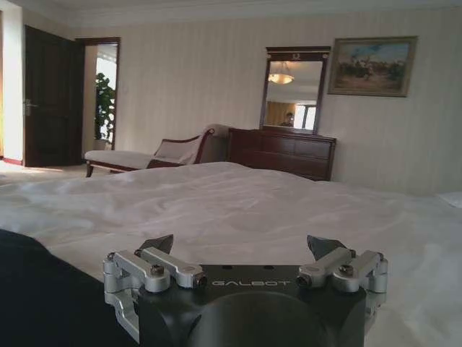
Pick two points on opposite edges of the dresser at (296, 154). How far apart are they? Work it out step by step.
Real span ~ 114.0 cm
Opposite edges: (229, 145), (333, 160)
Apparent span = sqrt((333 - 229)**2 + (160 - 145)**2) = 105 px
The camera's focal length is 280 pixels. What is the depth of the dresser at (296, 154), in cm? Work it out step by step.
Depth = focal length * real span / apparent span = 280 * 114.0 / 105 = 304.0 cm
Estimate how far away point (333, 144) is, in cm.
284.9
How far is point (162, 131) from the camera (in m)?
4.12
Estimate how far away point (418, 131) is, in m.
2.95
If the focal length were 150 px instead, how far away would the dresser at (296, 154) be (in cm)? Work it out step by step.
Depth = focal length * real span / apparent span = 150 * 114.0 / 105 = 162.9 cm
